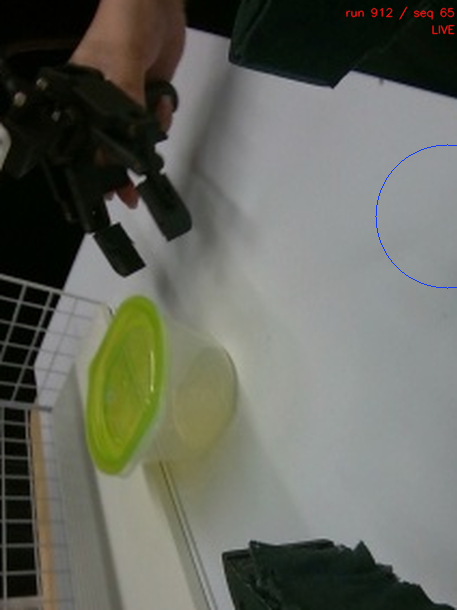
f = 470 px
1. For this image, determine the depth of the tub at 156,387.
about 23.9 cm
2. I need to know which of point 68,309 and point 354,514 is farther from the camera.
point 68,309
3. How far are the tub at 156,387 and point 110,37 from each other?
about 24.7 cm
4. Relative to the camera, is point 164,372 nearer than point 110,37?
yep
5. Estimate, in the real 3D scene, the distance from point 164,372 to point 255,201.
about 14.5 cm
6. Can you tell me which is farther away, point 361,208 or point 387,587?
point 361,208
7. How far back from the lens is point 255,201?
about 32.6 cm
